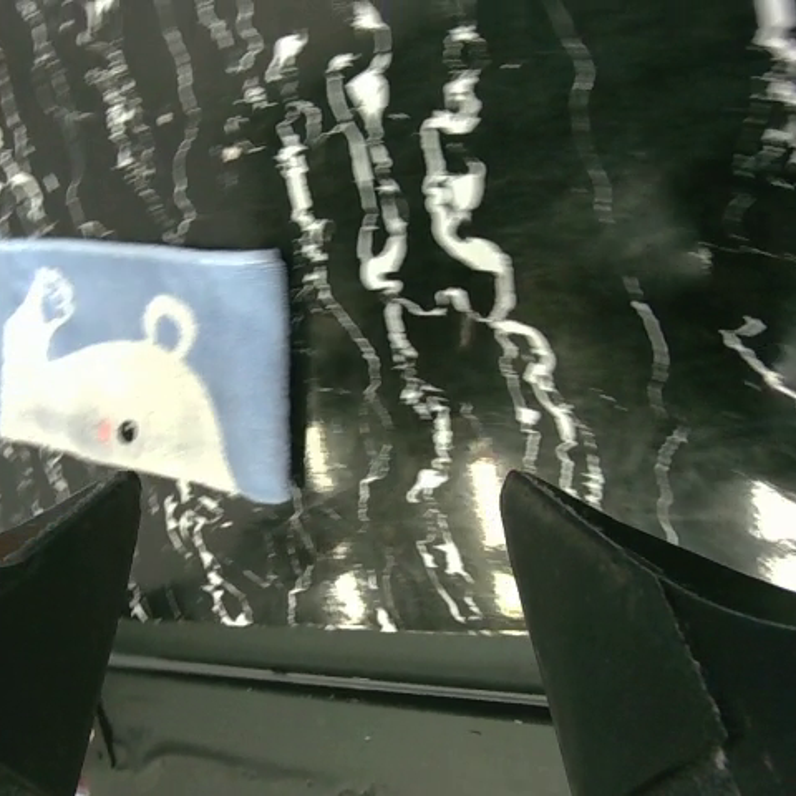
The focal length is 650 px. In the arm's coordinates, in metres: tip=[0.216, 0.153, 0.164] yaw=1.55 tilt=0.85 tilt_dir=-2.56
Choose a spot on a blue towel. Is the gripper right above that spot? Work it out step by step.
Blue towel: pixel (138, 357)
Going straight down, the gripper lands at: (519, 387)
Error right in the image ≈ -0.208 m
Error up in the image ≈ 0.003 m
Image right, in the arm's axes = (cos(yaw), sin(yaw)) = (cos(1.55), sin(1.55)) = (0.021, 1.000)
Image up, in the arm's axes = (-sin(yaw), cos(yaw)) = (-1.000, 0.021)
Move = error right × image right + error up × image up = -0.208 × (0.021, 1.000) + 0.003 × (-1.000, 0.021) = (-0.007, -0.208) m
New position = tip + move = (0.216, 0.153) + (-0.007, -0.208) = (0.209, -0.055) m
Length of the move = √((-0.007)² + (-0.208)²) = 0.208 m
Lined up (within 0.02 m)? 0.208 ≥ 0.02, so no
